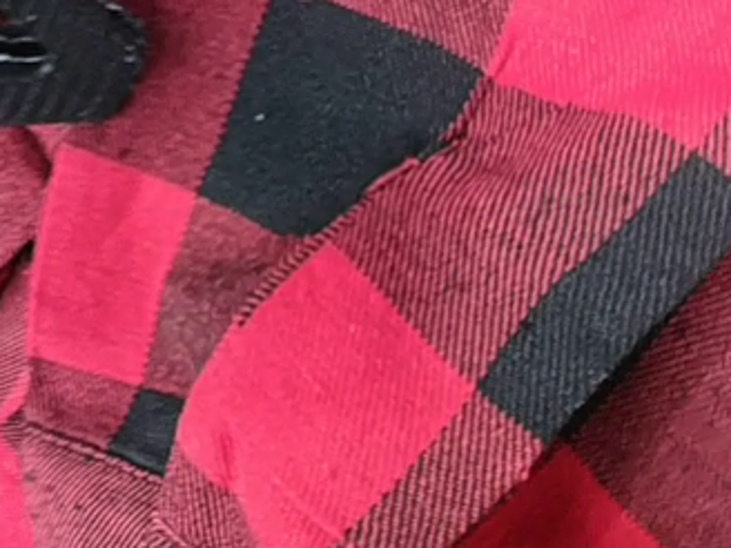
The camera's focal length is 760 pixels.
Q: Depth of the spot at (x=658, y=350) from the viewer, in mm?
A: The depth is 100 millimeters.
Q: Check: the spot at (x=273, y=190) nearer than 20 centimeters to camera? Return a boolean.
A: true
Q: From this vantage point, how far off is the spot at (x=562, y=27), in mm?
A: 102 millimeters from the camera.
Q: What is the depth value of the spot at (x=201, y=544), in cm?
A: Depth: 10 centimeters.
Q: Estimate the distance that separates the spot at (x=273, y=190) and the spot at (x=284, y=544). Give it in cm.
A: Roughly 6 centimeters.
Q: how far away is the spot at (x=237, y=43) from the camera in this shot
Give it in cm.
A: 12 centimeters or so.
